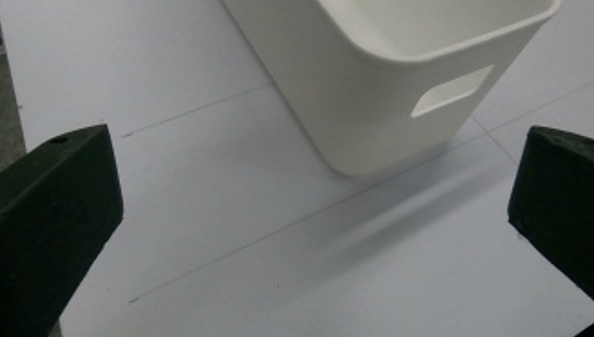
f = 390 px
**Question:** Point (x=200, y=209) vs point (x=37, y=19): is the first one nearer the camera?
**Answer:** yes

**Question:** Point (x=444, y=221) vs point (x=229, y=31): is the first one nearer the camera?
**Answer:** yes

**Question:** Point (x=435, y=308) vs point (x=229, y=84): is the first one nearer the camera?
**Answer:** yes

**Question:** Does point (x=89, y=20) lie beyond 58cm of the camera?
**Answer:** no

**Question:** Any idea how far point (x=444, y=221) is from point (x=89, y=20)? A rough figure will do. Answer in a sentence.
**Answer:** It comes to 27cm.

